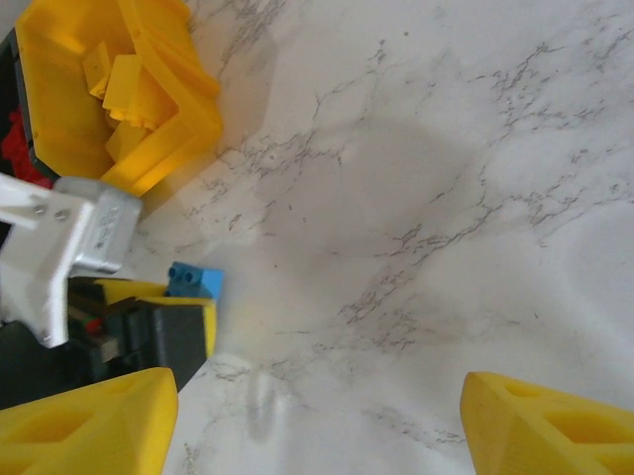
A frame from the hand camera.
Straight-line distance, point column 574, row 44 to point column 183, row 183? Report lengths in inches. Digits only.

11

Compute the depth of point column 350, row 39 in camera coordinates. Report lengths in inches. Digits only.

10

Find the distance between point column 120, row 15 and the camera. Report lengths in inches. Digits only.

13

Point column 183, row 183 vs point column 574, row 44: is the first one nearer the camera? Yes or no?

No

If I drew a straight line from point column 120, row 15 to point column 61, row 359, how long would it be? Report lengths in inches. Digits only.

12

